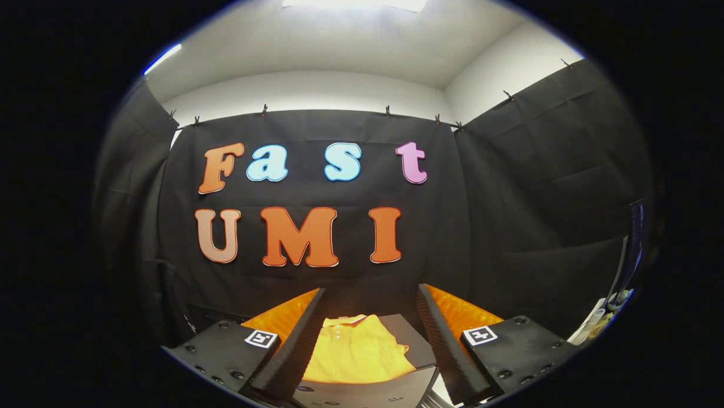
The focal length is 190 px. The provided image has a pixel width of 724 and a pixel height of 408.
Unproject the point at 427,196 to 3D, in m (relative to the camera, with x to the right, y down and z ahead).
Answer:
(0.363, -0.052, 1.044)

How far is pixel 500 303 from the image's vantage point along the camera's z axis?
683 millimetres

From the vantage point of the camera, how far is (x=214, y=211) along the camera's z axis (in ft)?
2.79

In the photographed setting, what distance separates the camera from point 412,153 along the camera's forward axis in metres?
1.09

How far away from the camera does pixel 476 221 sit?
3.228 ft

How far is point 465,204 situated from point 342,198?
28.14 inches

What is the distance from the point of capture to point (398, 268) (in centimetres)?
93.1

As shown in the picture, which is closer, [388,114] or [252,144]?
[252,144]

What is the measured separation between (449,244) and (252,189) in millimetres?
1119

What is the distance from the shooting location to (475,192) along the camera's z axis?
1008mm

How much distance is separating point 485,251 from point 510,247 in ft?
0.55

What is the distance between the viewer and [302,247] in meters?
0.88

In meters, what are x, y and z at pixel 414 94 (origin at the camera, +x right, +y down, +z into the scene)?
(0.612, -1.544, 1.967)

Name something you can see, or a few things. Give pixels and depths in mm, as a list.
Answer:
- folded yellow polo shirt [356,351]: 315 mm

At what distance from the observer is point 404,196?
3.340 feet

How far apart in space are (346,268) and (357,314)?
11.92 inches

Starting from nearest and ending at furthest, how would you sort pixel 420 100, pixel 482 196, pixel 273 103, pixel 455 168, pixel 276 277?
pixel 276 277 < pixel 482 196 < pixel 455 168 < pixel 273 103 < pixel 420 100

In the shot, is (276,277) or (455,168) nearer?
(276,277)
